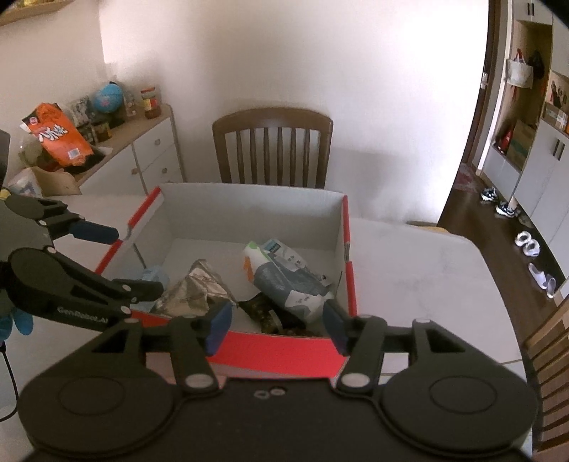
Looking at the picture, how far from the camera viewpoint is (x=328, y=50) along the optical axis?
757mm

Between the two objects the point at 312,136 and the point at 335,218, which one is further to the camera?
the point at 312,136

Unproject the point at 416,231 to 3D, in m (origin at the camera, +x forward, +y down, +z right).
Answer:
(0.449, -0.022, 0.257)

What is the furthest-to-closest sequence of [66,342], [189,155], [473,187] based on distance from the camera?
1. [473,187]
2. [189,155]
3. [66,342]

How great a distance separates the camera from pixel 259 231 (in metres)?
0.403

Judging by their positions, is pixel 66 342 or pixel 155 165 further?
pixel 155 165

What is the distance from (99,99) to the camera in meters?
0.814

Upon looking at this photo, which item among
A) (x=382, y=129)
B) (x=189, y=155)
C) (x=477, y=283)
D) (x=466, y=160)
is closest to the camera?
(x=477, y=283)

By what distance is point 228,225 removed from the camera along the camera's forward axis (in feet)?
1.322

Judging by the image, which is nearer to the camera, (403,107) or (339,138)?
(403,107)

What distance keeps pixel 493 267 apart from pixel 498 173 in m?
1.237

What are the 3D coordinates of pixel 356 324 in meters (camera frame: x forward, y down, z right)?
(0.093, 0.031, 0.029)

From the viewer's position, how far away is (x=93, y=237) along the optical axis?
206 mm

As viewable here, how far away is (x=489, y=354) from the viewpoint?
0.866 feet

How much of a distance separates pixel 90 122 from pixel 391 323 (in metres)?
1.123

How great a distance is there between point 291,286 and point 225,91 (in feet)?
3.142

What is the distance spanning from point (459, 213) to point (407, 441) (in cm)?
229.9

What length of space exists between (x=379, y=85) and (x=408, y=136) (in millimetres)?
245

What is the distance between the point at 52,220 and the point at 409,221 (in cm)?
136.2

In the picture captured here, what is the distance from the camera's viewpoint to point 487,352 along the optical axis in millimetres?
267

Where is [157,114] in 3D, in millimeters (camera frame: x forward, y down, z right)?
(954, -550, -524)

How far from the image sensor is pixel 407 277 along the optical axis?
1.222ft

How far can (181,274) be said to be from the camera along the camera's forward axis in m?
0.379
